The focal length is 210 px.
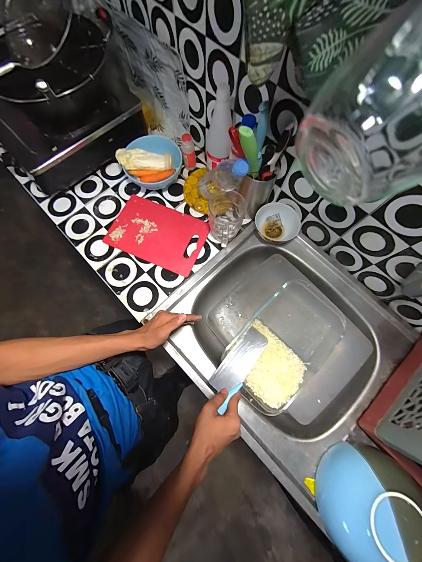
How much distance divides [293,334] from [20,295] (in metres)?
1.546

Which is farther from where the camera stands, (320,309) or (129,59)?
(129,59)

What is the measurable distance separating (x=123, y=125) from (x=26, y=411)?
0.691m

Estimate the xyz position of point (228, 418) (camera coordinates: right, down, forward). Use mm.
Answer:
(31, 239, 372)

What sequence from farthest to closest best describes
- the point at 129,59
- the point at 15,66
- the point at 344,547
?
the point at 129,59 → the point at 15,66 → the point at 344,547

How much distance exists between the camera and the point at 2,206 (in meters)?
1.457

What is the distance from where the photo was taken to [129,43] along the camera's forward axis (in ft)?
1.933

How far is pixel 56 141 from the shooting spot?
0.559 m

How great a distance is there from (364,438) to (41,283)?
166.9 centimetres

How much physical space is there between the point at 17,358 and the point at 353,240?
2.295 feet

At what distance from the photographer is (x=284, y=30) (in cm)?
23.8

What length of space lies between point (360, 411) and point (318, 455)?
13.8 centimetres

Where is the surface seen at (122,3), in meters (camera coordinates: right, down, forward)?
(-0.220, -0.694, 0.535)

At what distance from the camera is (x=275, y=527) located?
1.000 metres

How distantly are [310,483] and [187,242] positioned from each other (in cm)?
63.6

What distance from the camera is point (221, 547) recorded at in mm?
1006

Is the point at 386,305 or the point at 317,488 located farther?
the point at 386,305

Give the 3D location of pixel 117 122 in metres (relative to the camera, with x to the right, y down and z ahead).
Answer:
(-0.259, -0.438, 0.591)

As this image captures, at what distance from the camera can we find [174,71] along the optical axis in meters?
0.552

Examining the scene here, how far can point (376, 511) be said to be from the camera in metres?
0.363

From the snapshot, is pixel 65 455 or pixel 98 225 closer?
pixel 65 455

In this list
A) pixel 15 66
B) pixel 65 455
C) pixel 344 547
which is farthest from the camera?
pixel 15 66

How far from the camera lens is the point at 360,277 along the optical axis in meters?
0.570
